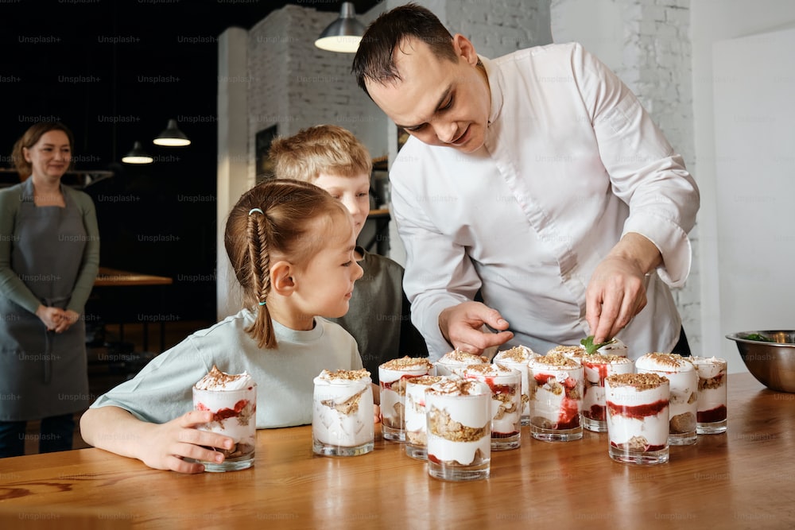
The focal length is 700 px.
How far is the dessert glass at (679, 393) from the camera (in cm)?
117.5
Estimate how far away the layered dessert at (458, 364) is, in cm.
129.2
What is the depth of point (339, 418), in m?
1.120
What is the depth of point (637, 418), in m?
1.060
